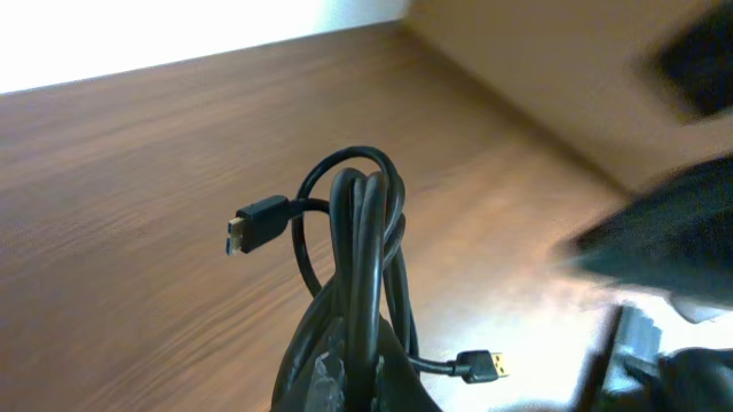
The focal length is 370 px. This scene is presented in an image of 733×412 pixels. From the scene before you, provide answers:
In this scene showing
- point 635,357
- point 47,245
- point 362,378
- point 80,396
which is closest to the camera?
point 362,378

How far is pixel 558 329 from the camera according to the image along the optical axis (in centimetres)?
49.5

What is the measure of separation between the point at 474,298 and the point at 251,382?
0.941ft

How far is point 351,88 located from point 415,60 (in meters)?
0.248

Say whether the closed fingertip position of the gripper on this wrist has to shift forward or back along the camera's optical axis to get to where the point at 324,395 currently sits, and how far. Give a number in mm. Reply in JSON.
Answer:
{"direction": "back", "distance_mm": 37}

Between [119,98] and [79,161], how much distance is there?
4.74 inches

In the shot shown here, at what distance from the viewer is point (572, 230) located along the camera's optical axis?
2.103 ft

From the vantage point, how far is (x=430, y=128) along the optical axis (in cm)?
69.5

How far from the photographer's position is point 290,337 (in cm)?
37.3

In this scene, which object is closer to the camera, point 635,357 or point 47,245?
point 47,245

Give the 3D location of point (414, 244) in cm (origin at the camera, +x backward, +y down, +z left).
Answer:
(-50.4, 5.1, -6.3)

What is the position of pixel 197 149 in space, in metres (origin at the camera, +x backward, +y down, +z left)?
(-0.485, -0.075, 0.222)

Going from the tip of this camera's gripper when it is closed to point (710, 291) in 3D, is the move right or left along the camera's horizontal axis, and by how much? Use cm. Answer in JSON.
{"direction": "right", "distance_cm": 11.2}

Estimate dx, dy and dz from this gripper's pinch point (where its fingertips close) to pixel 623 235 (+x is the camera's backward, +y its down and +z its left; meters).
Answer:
(-0.033, -0.024, -0.090)

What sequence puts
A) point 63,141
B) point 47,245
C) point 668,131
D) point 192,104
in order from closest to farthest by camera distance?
point 47,245
point 63,141
point 192,104
point 668,131

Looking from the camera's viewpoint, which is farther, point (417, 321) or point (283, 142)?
point (283, 142)

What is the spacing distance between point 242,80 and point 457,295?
18.48 inches

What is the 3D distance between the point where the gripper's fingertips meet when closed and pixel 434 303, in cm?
37.8

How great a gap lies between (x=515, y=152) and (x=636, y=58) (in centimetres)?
27.6

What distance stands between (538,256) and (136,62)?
0.667 metres

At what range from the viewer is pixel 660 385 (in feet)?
1.202

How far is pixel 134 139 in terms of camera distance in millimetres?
463

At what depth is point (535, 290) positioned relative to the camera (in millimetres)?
525

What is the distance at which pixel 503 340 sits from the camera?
0.454 meters

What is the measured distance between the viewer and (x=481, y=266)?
0.520 metres

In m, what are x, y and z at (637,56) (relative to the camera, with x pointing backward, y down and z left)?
(-0.693, -0.283, -0.509)

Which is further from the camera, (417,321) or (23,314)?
(417,321)
